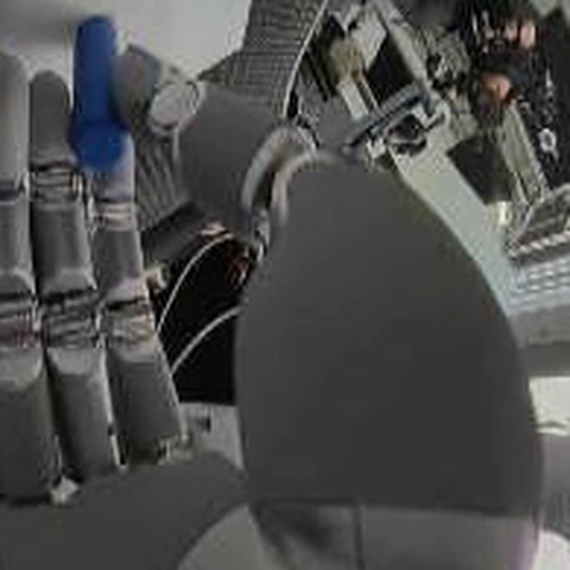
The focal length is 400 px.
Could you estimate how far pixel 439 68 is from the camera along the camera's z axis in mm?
2141

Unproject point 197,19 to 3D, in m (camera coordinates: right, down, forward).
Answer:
(-0.040, -0.106, 0.172)

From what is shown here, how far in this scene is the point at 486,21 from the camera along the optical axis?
2.35 metres

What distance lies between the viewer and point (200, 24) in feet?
0.58

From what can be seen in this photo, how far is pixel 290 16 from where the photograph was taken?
0.822 feet

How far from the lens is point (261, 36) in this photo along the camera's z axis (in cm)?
24.7

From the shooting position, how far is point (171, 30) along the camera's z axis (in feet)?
0.54

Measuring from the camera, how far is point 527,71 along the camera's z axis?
231.7 centimetres

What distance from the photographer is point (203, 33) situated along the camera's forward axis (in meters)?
0.19
